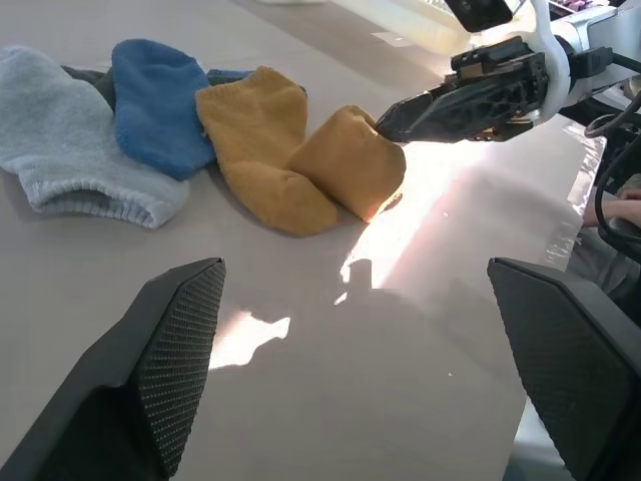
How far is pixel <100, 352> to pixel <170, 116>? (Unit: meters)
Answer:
About 0.262 m
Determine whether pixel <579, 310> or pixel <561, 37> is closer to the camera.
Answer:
Pixel <579, 310>
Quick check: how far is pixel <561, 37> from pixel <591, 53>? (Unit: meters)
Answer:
About 0.023 m
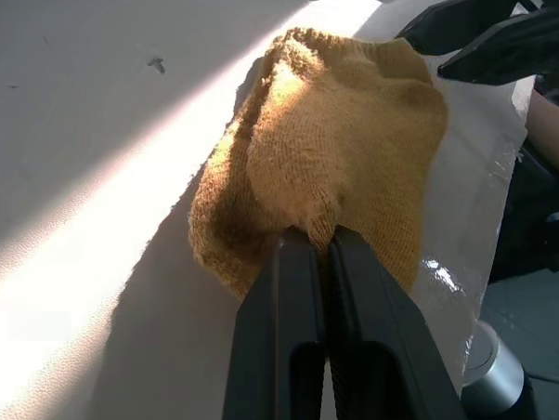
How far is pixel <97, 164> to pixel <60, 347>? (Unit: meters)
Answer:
About 0.057 m
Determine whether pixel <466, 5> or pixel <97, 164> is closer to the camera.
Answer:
Pixel <97, 164>
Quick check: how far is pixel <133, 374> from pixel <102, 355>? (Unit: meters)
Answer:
About 0.010 m
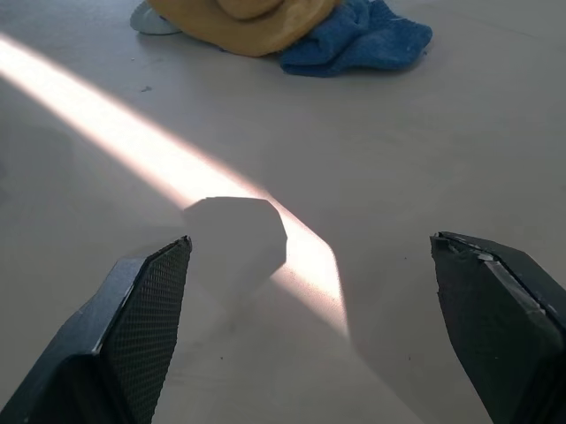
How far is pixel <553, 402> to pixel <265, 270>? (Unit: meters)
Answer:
About 0.109 m
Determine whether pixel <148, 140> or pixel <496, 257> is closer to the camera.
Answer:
Pixel <496, 257>
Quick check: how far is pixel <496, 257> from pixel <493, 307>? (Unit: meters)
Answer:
About 0.012 m
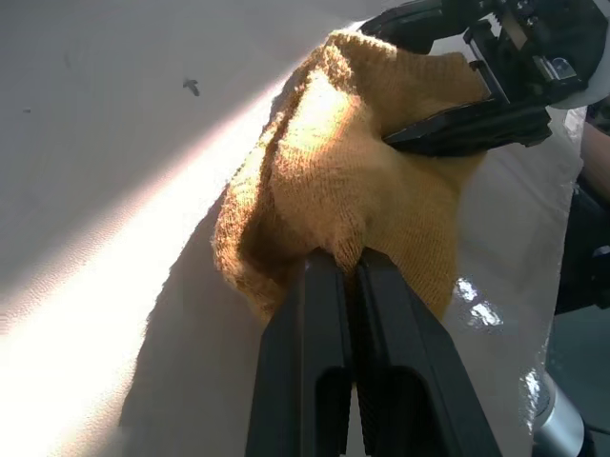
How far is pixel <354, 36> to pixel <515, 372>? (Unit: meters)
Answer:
About 0.159 m
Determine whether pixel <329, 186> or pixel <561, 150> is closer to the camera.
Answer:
Pixel <329, 186>
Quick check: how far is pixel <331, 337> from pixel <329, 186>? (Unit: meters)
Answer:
About 0.050 m
